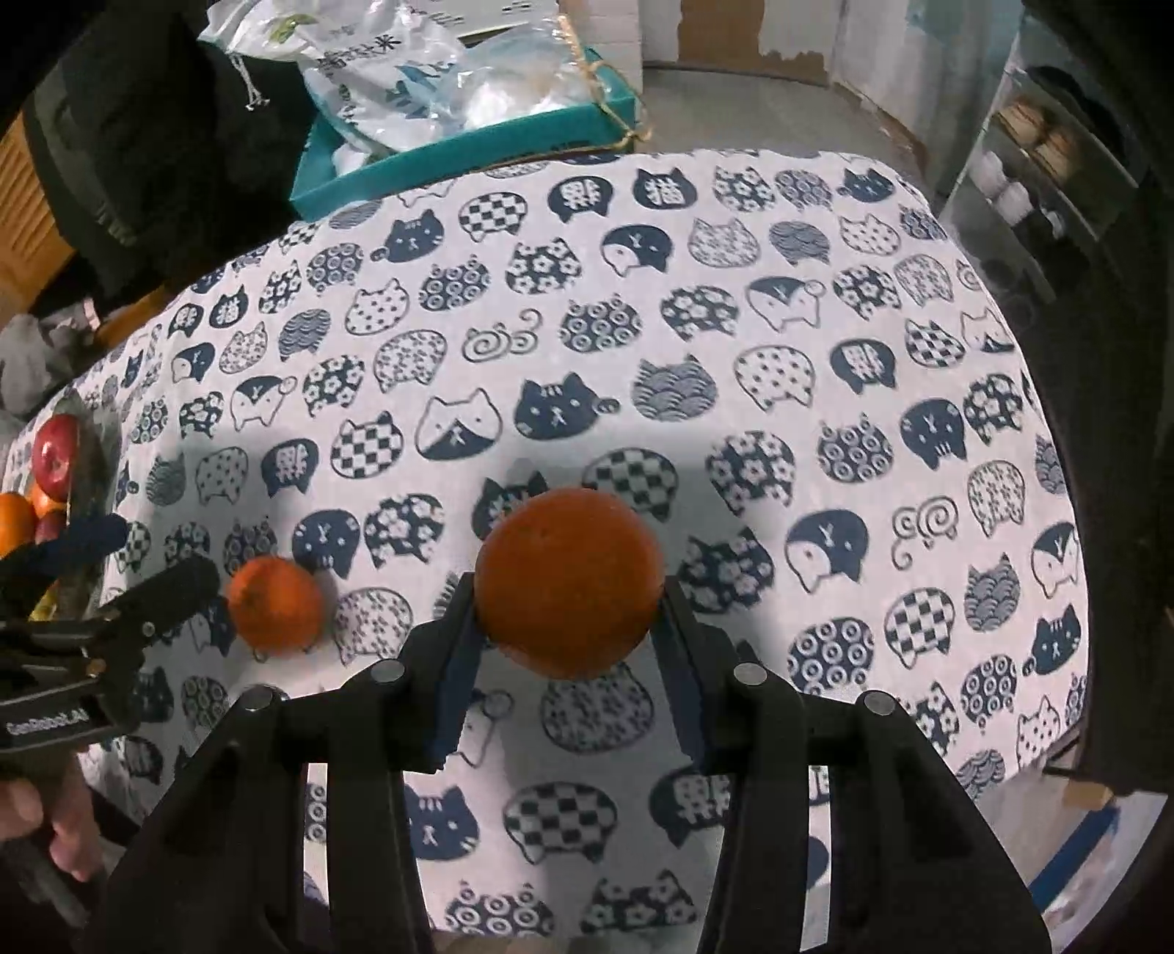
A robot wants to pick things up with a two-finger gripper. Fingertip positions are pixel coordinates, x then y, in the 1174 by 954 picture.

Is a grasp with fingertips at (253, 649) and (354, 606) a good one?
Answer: Yes

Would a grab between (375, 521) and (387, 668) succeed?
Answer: No

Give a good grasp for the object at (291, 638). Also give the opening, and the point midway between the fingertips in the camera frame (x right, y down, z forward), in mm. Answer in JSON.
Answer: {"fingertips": [[293, 539], [295, 674]], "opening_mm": 64, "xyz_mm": [-128, 61, 176]}

